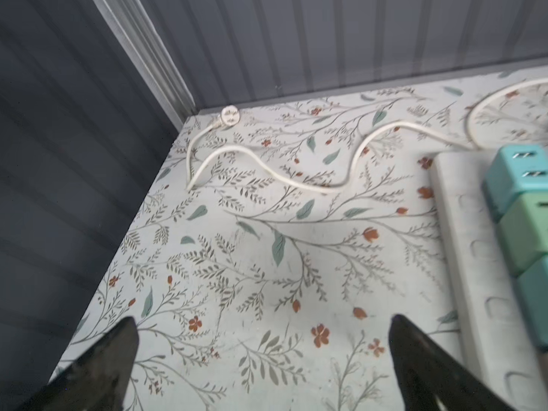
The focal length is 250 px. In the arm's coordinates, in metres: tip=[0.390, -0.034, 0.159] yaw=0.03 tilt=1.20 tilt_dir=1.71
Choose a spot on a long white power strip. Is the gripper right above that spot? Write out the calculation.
Long white power strip: pixel (458, 234)
Going straight down, the gripper lands at: (316, 377)
Error right in the picture ≈ 0.135 m
Error up in the picture ≈ 0.083 m
Picture right, in the arm's axes = (cos(yaw), sin(yaw)) = (cos(0.03), sin(0.03)) = (1.000, 0.030)
Picture up, in the arm's axes = (-sin(yaw), cos(yaw)) = (-0.030, 1.000)
Move = error right × picture right + error up × picture up = 0.135 × (1.000, 0.030) + 0.083 × (-0.030, 1.000) = (0.133, 0.087) m
Target = tip + move = (0.390, -0.034) + (0.133, 0.087) = (0.523, 0.053) m
Distance to move = √(0.133² + 0.087²) = 0.159 m
Lined up (within 0.02 m)? 0.159 ≥ 0.02, so no
